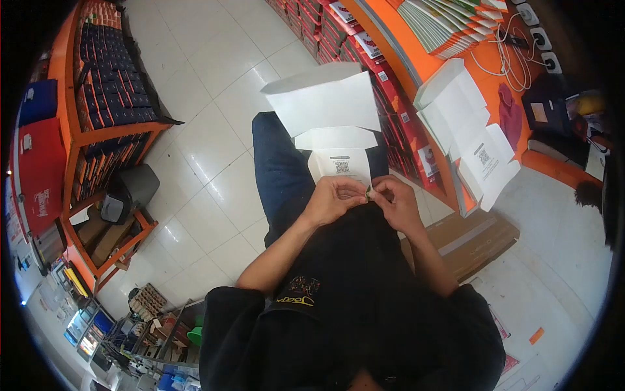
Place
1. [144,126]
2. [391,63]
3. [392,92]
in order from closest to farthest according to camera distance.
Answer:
1. [391,63]
2. [392,92]
3. [144,126]

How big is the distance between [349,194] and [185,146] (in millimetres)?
1187

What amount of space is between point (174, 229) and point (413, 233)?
1.668m

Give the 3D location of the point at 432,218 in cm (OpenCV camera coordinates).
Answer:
(91.1, 13.3, 131.7)

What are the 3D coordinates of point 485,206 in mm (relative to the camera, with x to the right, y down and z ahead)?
(392, 12, 325)

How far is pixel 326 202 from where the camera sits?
0.362 meters

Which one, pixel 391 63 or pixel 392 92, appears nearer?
pixel 391 63

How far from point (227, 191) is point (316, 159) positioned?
0.965 m

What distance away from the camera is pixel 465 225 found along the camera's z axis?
1.115 m

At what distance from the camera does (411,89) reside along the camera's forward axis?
31.7 cm

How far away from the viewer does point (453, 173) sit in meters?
0.352

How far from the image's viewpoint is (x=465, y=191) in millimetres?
356

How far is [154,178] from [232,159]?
716 millimetres

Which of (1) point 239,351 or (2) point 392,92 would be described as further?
(2) point 392,92

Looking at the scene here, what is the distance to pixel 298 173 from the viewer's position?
1.580ft

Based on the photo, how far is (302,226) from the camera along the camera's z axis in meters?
0.365

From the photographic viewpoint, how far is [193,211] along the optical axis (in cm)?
128.3

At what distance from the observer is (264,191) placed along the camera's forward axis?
0.530 meters

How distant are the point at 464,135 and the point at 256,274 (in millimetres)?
512

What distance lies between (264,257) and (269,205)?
0.595 ft

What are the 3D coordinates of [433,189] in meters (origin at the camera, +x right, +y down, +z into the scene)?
(0.356, -0.034, 0.511)

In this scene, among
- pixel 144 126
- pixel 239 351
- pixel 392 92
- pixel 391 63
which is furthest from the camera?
pixel 144 126

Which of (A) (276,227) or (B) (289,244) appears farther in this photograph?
(A) (276,227)
